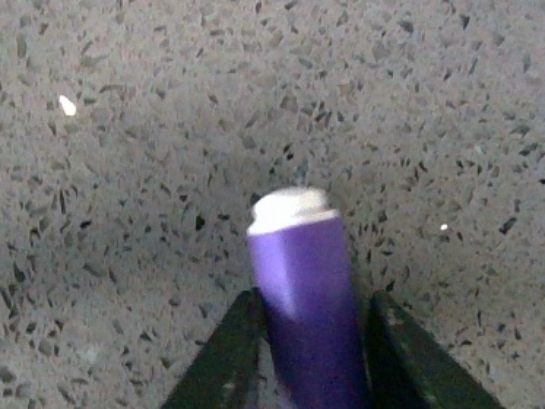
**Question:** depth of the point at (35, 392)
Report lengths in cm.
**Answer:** approx. 10.1 centimeters

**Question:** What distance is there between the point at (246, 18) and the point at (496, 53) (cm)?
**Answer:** approx. 4.8 centimeters

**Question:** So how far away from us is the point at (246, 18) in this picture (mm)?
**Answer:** approx. 108 millimeters

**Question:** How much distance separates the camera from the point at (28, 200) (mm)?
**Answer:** approx. 103 millimeters

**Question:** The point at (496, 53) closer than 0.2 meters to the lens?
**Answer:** yes

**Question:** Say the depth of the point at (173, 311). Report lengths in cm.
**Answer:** approx. 10.4 centimeters

